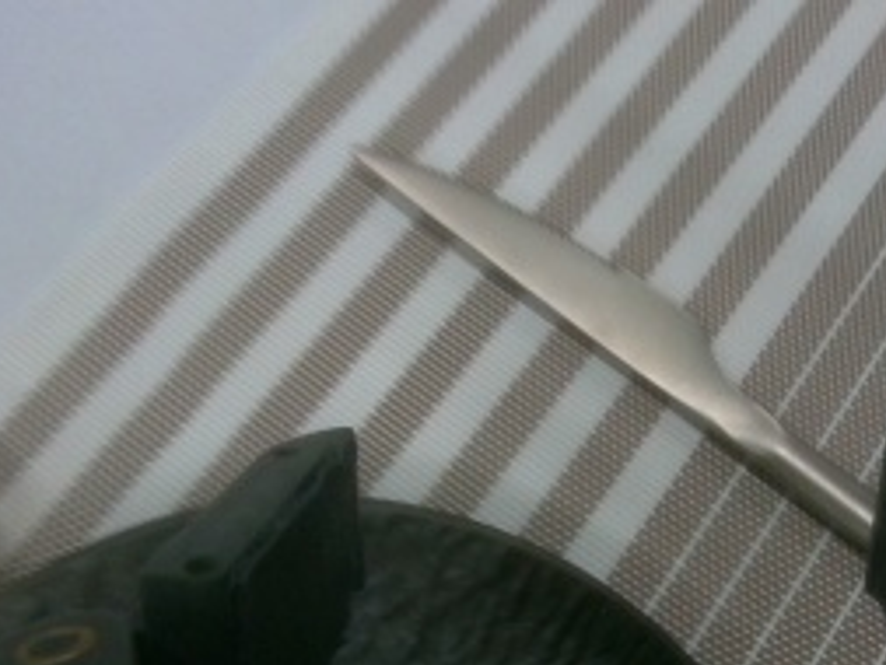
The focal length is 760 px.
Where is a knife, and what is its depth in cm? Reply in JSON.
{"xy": [628, 334], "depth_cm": 19.1}
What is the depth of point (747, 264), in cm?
19.8
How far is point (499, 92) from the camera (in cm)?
20.5
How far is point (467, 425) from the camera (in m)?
0.185
